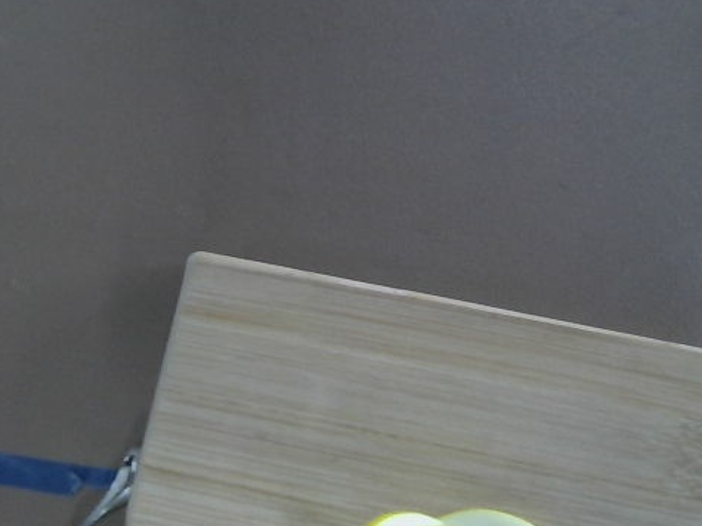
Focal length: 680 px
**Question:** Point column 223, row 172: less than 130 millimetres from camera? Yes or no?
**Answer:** no

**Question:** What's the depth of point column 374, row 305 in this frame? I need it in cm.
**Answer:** about 20.3 centimetres

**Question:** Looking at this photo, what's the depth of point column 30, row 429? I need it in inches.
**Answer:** about 8.7 inches

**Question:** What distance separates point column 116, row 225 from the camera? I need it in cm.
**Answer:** about 23.1 centimetres

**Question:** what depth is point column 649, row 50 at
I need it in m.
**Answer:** about 0.227 metres

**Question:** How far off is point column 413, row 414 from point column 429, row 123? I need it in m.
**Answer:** about 0.096 metres

